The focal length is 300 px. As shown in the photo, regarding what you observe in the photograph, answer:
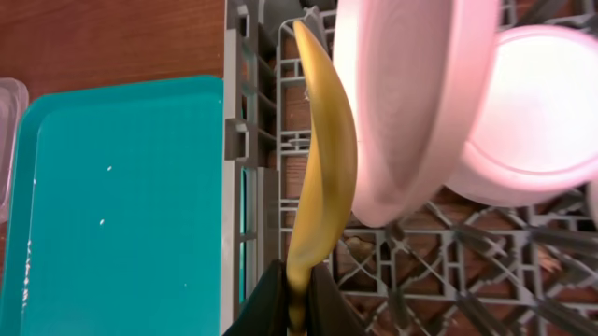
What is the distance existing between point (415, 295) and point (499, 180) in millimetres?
121

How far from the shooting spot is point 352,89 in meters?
0.234

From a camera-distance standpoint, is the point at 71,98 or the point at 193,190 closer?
the point at 193,190

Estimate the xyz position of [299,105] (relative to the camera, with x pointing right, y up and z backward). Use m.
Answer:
(0.003, 0.060, -0.292)

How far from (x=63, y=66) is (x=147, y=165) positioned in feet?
0.628

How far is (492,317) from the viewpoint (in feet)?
0.766

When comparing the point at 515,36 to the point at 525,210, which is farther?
the point at 525,210

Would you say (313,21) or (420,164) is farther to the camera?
(313,21)

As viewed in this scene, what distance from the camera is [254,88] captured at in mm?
241

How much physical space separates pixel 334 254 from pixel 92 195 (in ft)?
0.937

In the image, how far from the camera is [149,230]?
1.071 feet

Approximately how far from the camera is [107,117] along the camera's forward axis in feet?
1.164

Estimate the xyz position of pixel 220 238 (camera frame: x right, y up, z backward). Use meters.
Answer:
(-0.077, -0.073, -0.306)

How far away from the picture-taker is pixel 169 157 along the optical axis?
0.330 metres

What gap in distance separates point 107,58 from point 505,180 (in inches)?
16.86

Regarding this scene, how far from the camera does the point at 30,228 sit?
36.7 cm

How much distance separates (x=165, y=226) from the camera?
32.2cm
